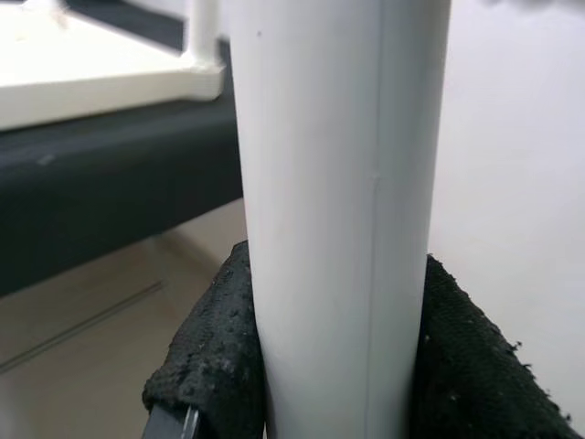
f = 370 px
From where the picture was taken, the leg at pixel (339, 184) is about 5.5cm away.
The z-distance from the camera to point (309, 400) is 6.3cm.
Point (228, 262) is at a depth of 7.7cm.
